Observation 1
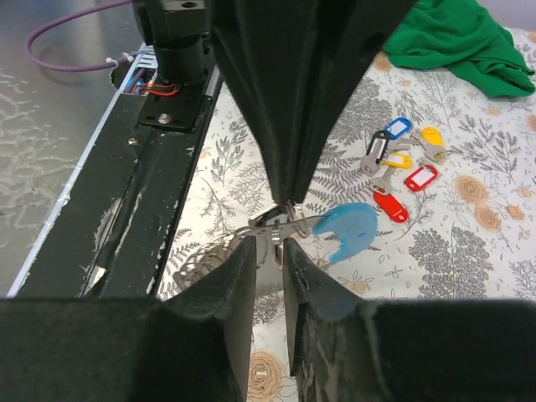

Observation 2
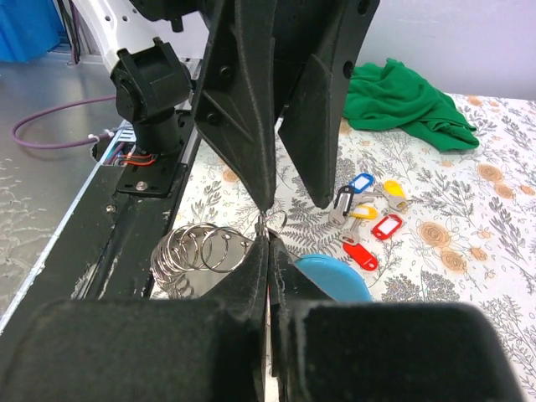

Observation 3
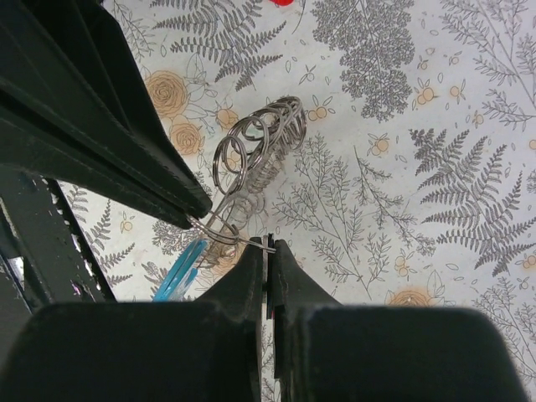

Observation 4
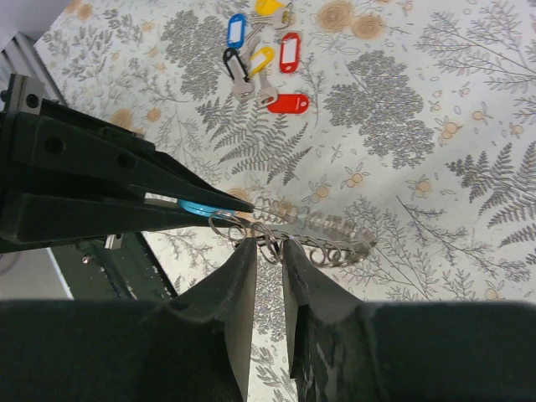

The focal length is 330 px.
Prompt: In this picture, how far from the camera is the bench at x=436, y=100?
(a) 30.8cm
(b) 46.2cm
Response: a

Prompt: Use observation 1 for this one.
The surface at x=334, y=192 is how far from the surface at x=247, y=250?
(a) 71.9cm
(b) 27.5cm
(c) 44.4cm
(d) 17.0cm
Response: b

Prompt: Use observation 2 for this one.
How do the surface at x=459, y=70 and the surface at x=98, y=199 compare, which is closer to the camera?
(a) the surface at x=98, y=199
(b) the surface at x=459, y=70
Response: a

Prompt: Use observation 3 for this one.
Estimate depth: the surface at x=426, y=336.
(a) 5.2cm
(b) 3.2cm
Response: b

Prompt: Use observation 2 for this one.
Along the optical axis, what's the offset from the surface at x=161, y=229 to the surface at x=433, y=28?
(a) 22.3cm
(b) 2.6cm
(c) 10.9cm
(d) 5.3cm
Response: a

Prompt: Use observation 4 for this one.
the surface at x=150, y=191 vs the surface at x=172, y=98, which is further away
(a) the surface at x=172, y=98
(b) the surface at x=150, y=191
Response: a

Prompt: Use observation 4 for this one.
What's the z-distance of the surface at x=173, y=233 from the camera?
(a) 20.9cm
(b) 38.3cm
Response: b

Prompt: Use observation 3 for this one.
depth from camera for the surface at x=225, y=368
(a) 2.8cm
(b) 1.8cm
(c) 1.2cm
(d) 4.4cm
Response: d

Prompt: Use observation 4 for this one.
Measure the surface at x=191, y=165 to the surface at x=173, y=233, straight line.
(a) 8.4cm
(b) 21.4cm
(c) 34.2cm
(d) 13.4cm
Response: a

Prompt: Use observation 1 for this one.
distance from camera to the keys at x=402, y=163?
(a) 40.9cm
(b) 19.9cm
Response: a

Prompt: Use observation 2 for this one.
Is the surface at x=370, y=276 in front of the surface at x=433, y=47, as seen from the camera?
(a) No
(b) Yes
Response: b

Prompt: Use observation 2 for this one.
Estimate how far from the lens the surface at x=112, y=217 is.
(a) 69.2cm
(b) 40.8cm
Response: b

